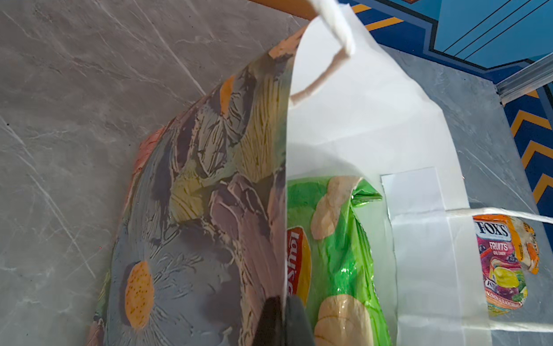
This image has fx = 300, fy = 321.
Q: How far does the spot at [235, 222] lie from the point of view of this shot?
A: About 11.8 cm from the camera.
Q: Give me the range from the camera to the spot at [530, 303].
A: That's 56.0 cm.
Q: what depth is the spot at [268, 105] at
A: About 10.8 cm.
